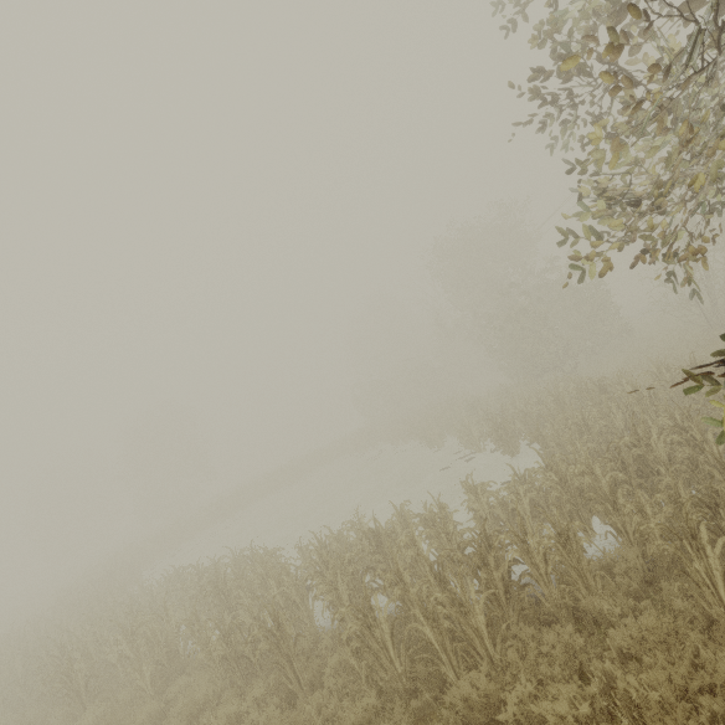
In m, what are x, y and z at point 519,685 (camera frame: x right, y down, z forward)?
(1.98, 4.10, 4.90)

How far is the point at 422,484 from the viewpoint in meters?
19.4

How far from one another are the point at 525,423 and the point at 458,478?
3.85 m

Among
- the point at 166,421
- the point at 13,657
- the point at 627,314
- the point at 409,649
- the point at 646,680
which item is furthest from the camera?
the point at 166,421

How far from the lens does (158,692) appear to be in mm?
9343

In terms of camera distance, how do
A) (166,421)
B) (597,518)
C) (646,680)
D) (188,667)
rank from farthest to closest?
(166,421)
(188,667)
(597,518)
(646,680)

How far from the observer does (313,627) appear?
8810mm

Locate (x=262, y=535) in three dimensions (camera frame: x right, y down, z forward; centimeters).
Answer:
(-604, 1052, 2385)

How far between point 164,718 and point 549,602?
8859 millimetres

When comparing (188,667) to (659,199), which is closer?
(659,199)

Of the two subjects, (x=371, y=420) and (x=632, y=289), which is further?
(x=632, y=289)

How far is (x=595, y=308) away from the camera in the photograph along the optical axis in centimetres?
2452

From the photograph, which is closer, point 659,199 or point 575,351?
point 659,199

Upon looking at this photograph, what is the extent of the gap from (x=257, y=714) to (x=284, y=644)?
1131 millimetres

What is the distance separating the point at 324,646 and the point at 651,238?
901cm

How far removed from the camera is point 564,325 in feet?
86.1

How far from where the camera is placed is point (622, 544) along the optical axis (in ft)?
22.4

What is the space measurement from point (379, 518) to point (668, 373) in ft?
39.8

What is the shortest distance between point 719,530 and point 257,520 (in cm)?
2780

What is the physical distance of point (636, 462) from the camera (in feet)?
26.5

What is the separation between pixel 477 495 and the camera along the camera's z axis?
10.0 m
